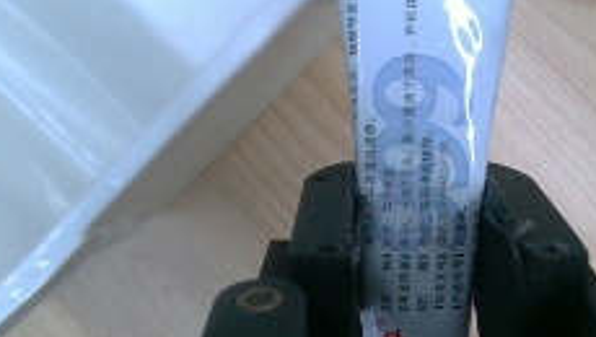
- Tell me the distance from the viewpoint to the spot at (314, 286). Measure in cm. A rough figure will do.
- About 8 cm from the camera.
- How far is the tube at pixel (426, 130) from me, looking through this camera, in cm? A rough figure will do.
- The depth is 8 cm.
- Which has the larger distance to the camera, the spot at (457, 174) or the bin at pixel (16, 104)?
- I think the bin at pixel (16, 104).
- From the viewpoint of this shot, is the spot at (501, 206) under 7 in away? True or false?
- true
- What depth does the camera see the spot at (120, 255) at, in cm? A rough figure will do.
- The camera is 26 cm from the spot at (120, 255).
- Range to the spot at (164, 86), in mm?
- Depth: 251 mm.
